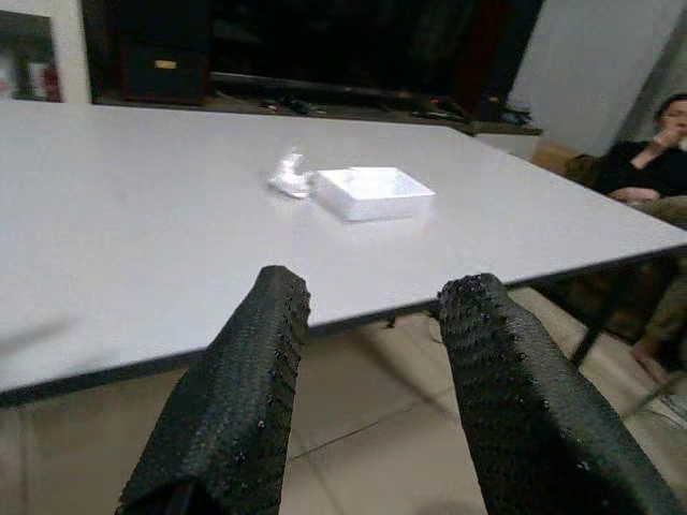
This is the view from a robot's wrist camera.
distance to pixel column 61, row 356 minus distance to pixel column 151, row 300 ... -2.5 inches.
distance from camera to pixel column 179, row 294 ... 14.0 inches.
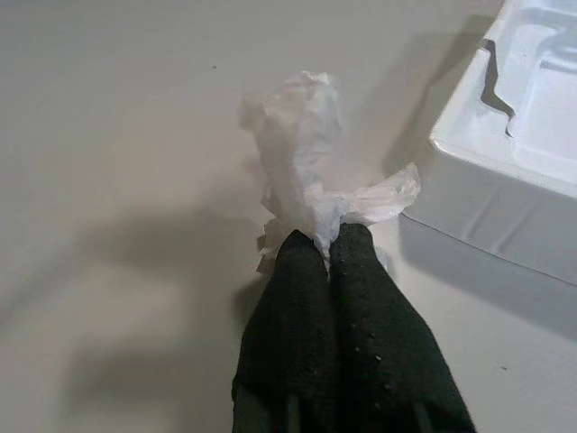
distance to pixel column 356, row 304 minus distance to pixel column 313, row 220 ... -0.9 inches.
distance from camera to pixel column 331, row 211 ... 3.4 inches.
